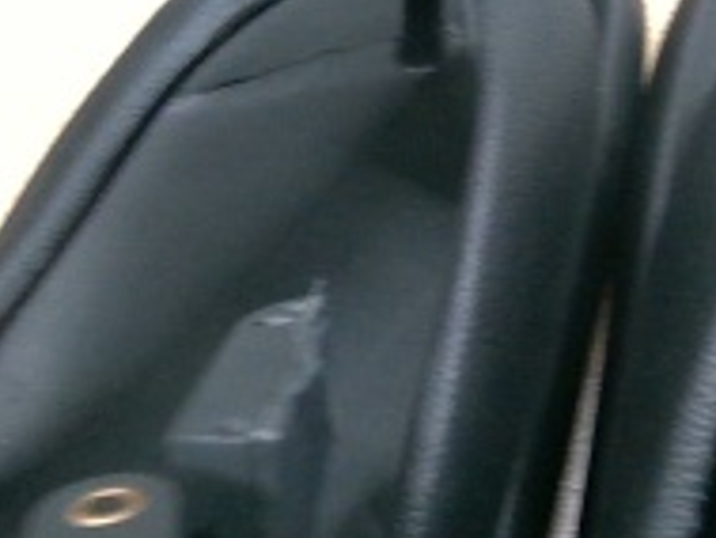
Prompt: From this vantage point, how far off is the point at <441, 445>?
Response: 7.9 cm

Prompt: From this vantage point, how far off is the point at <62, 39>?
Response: 22.8 cm

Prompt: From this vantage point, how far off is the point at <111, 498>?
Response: 7.0 cm

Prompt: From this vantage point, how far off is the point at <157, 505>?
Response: 6.8 cm

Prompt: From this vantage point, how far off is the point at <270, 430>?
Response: 7.4 cm

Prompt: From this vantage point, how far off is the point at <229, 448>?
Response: 7.3 cm

